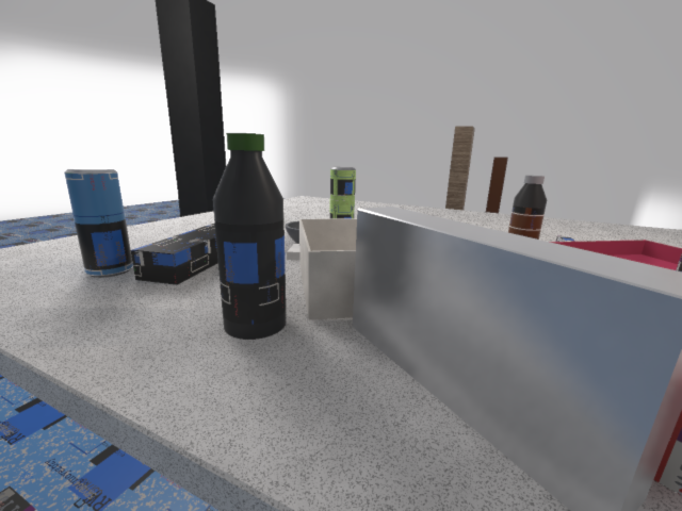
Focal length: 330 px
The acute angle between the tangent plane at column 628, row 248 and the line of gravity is 1 degree.
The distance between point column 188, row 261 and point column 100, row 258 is 10.5 cm.
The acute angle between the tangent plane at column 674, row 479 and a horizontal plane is 90 degrees.
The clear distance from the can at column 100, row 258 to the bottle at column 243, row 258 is 20.6 cm.
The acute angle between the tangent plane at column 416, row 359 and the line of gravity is 0 degrees.
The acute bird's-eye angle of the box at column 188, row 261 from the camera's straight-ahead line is 12 degrees.
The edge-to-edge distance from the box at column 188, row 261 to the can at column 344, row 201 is 20.8 cm.
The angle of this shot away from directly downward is 73 degrees.
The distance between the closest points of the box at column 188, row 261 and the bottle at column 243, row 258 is 11.8 cm.
